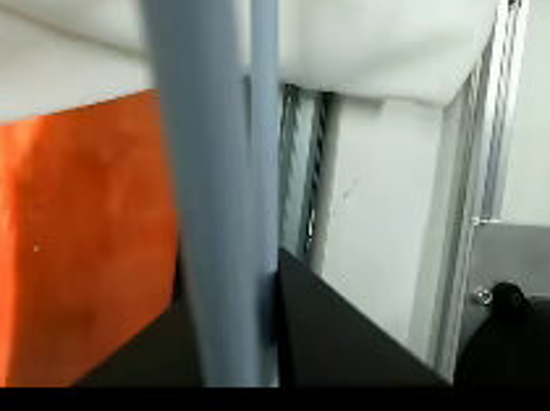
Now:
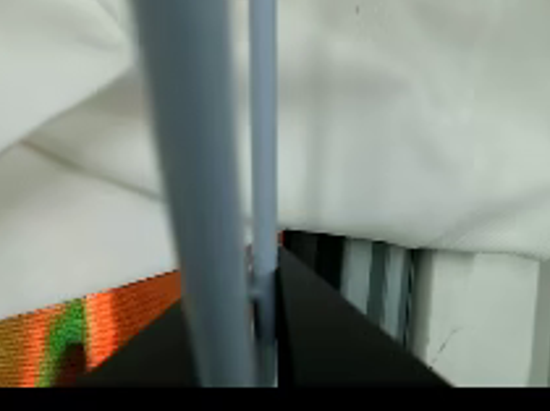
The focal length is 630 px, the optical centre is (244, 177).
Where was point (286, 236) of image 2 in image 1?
hidden
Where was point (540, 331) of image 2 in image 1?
[439, 182]
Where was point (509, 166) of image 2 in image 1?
[409, 11]
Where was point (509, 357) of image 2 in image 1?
[409, 204]
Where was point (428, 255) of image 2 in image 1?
[336, 105]
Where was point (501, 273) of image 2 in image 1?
[405, 126]
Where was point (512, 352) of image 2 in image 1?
[412, 200]
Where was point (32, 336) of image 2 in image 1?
out of view
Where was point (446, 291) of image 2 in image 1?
[352, 140]
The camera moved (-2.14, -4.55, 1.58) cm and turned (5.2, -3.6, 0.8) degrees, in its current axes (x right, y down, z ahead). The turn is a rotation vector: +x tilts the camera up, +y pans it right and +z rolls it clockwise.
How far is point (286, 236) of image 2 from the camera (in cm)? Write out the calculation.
In image 1: hidden, so can't triangulate
Depth ≈ 28.4 cm
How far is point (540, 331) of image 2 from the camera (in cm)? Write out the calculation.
In image 1: (439, 182)
Lens distortion: small
Corrected for the turn = (439, 182) rotated by (-5.2, 3.6, -0.8) degrees = (485, 237)
Disparity in y = 237 − 331 = -94 px
Pixels from centre = 237 − 177 = 60 px
Depth = (focal length × move down − pixels from centre × move ahead) ÷ disparity = (630 × (-4.55) − 60 × 1.58) ÷ (-94) = (-2866.5 − 94.8) ÷ (-94) = -2961.3 ÷ (-94) = 31.5 cm
